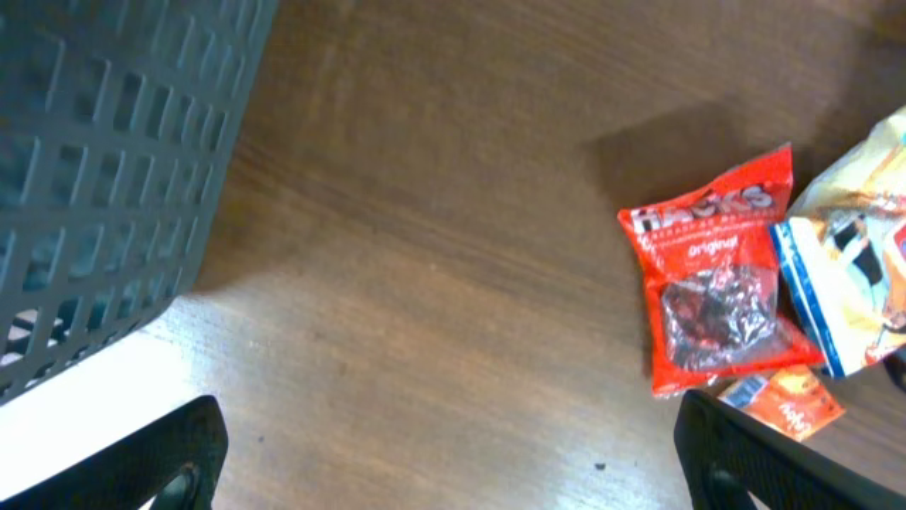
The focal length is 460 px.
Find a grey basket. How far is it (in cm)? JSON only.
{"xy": [128, 72], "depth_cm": 19.8}
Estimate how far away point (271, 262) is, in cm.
35.7
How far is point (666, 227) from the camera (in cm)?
30.8
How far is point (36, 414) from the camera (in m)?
0.38
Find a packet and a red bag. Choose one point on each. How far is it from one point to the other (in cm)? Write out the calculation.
Packet: pixel (841, 235), depth ~ 28.8 cm
Red bag: pixel (700, 238), depth ~ 30.3 cm
Offset in the image plane ~ 8.3 cm
Depth offset = 30.3 - 28.8 = 1.5 cm
Straight-line distance = sqrt(offset in the image plane**2 + depth offset**2) = sqrt(8.3**2 + 1.5**2) = 8.4 cm
